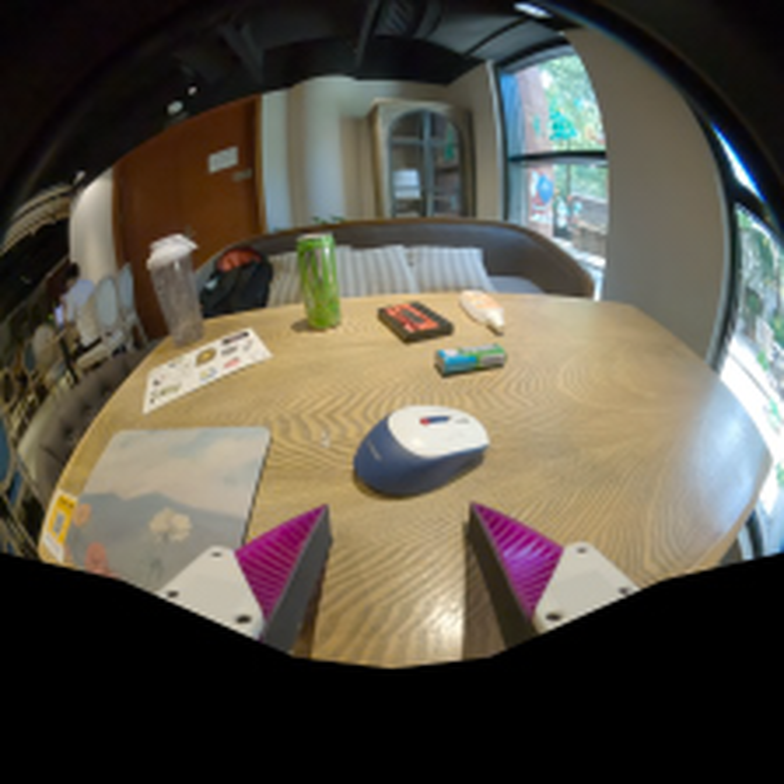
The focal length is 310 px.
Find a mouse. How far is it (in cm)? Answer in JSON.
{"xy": [414, 449], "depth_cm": 21.8}
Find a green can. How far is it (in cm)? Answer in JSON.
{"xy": [316, 260], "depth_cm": 41.3}
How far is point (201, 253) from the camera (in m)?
2.42
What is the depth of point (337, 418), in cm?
30.0
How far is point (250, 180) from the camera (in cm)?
218.9
